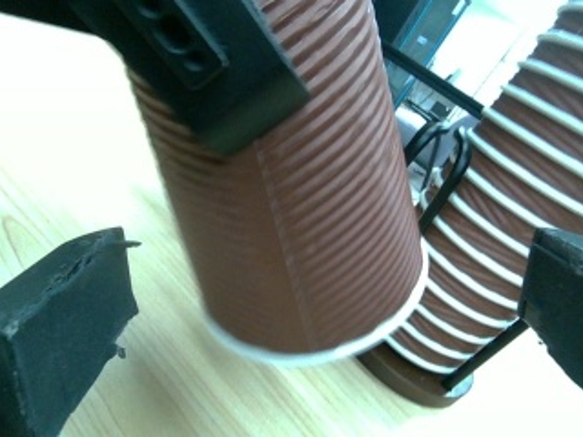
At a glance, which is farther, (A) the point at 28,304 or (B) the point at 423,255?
(B) the point at 423,255

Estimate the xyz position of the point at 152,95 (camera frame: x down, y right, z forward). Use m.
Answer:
(-0.027, -0.031, 0.087)

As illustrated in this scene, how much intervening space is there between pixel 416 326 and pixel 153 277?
143 mm

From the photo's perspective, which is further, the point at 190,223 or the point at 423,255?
the point at 423,255

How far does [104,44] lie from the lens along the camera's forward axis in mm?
431

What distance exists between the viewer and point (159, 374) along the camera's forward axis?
0.532ft

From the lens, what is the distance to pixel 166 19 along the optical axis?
0.065 metres

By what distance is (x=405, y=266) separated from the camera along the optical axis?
124mm

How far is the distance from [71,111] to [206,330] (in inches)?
8.02

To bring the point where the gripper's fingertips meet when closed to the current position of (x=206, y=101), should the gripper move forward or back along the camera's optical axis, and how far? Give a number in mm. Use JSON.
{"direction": "back", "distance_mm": 40}

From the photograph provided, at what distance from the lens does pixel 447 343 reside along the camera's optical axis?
21.7cm

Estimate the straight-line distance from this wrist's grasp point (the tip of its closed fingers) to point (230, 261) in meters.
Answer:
0.027

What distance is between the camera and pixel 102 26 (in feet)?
0.212

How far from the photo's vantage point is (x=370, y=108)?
95 mm

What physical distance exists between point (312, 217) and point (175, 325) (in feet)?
0.386

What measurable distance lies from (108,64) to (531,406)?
1.546 ft

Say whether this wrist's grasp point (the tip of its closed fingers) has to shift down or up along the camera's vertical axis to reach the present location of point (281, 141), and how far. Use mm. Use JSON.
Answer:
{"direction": "up", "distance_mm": 23}

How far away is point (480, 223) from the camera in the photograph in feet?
0.626

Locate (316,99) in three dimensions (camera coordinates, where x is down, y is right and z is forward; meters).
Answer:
(-0.026, 0.005, 0.085)

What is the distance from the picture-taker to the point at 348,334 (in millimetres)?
119

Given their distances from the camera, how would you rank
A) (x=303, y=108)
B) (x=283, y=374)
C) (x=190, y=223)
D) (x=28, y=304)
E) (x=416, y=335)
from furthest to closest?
1. (x=416, y=335)
2. (x=283, y=374)
3. (x=190, y=223)
4. (x=303, y=108)
5. (x=28, y=304)

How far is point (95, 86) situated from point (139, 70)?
0.318 meters

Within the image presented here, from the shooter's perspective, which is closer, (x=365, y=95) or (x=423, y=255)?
(x=365, y=95)

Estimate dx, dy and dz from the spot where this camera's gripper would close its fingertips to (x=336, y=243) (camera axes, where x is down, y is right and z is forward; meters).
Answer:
(0.000, 0.003, -0.009)

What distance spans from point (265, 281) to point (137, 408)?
0.273 ft

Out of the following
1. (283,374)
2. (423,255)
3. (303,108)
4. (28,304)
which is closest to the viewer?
(28,304)

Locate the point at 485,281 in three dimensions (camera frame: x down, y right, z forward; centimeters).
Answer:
(3.1, 9.7, 19.7)
